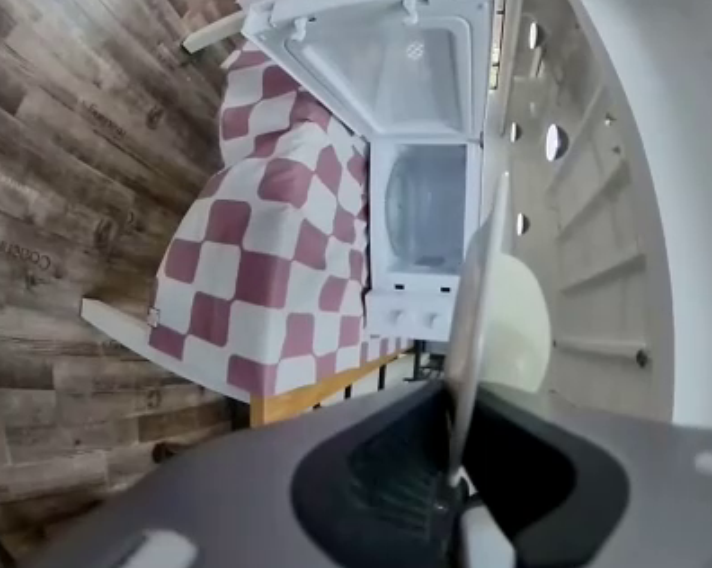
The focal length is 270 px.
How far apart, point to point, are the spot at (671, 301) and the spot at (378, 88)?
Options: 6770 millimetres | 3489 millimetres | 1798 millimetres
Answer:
1798 millimetres
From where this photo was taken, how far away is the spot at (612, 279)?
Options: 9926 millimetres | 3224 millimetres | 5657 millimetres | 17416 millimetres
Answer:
3224 millimetres
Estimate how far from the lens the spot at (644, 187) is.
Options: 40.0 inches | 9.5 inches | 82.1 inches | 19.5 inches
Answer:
40.0 inches
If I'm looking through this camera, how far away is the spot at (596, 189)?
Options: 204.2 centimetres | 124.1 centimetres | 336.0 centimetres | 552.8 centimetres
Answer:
336.0 centimetres
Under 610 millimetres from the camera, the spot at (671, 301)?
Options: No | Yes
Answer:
No
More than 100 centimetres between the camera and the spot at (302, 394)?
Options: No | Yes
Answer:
No
